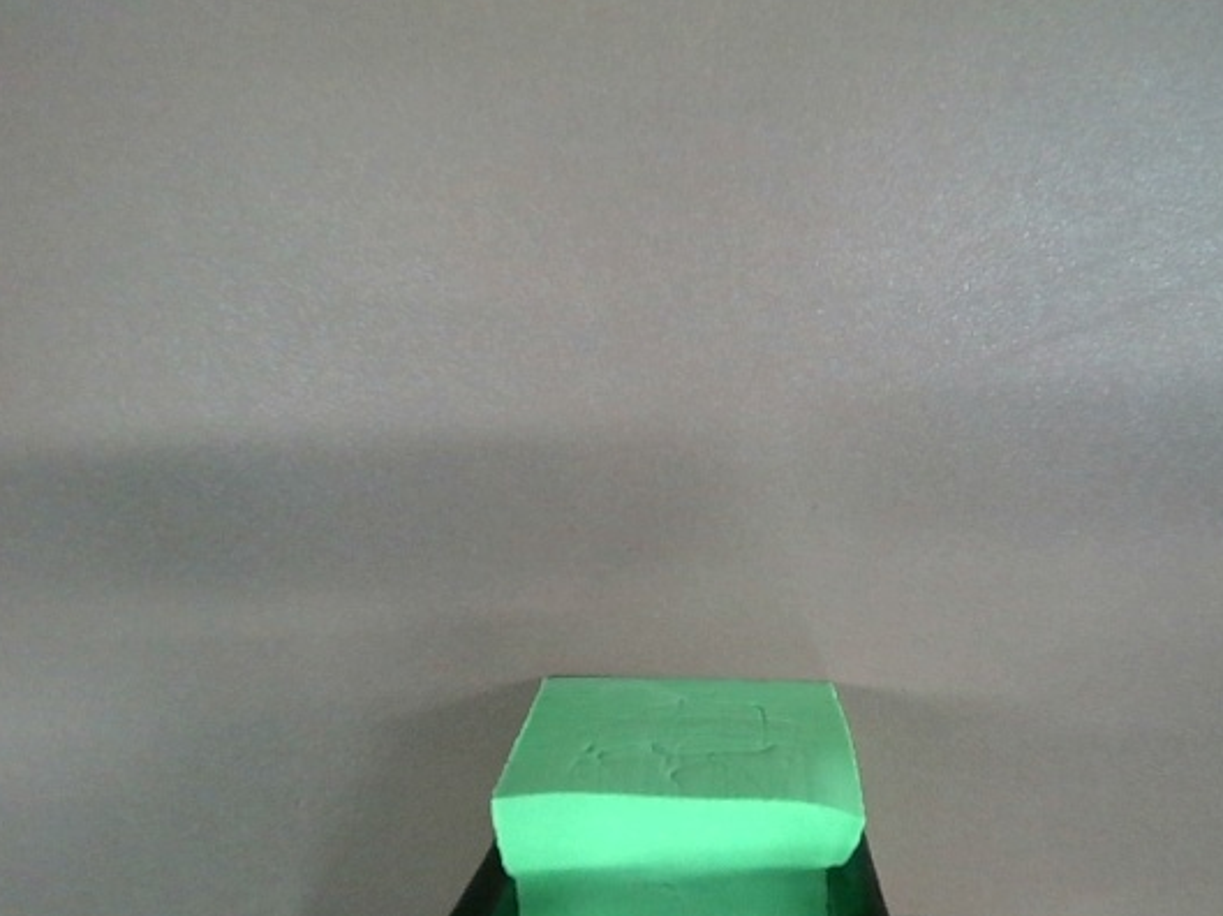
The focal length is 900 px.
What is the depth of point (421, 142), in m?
0.176
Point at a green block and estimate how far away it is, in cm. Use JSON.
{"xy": [673, 815], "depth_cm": 13.5}
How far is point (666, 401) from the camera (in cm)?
18.4
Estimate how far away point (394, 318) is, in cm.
18.1
